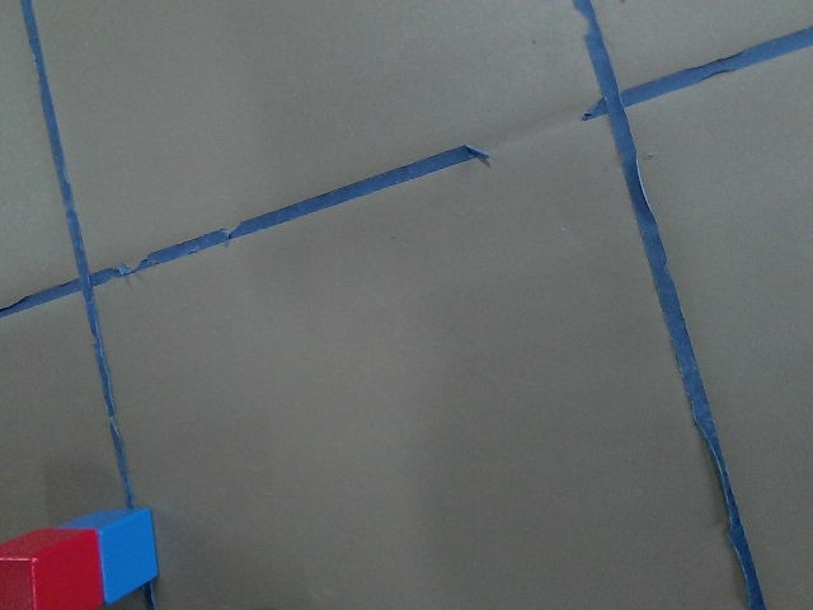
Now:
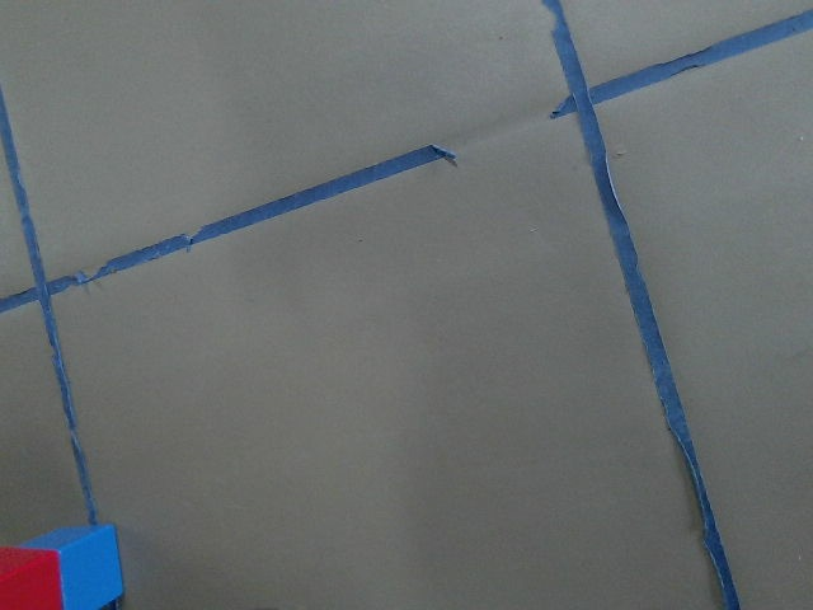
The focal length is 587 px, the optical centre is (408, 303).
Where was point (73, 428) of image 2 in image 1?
[112, 415]
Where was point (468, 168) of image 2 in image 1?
[500, 168]
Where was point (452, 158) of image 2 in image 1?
[485, 158]
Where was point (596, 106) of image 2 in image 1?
[627, 108]
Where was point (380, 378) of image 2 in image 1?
[411, 370]
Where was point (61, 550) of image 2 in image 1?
[101, 531]
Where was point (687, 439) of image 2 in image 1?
[713, 434]
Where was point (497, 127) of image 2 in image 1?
[529, 128]
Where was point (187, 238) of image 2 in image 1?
[226, 233]
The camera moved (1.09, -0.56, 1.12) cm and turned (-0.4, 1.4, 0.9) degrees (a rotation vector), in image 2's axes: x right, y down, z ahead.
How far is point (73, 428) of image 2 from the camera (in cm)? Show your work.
In image 1: (112, 415)
Lens distortion: small
With the camera's turn undone = (112, 415) rotated by (0.4, -1.4, -0.9) degrees = (96, 417)
Parallax in x = 96 - 73 = 23 px
Pixels from centre = 96 - 408 = -312 px
Depth = (focal length × move right - pixels from centre × move ahead) / parallax = (587 × 1.09 - (-312) × 1.12) / 23 = (639.83 - (-349.44)) / 23 = 989.27 / 23 = 43.0 cm
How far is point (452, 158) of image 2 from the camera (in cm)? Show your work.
In image 1: (485, 158)
Lens distortion: small
With the camera's turn undone = (485, 158) rotated by (0.4, -1.4, -0.9) degrees = (468, 153)
Parallax in x = 468 - 452 = 16 px
Pixels from centre = 468 - 408 = 60 px
Depth = (focal length × move right - pixels from centre × move ahead) / parallax = (587 × 1.09 - 60 × 1.12) / 16 = (639.83 - 67.2) / 16 = 572.63 / 16 = 35.8 cm
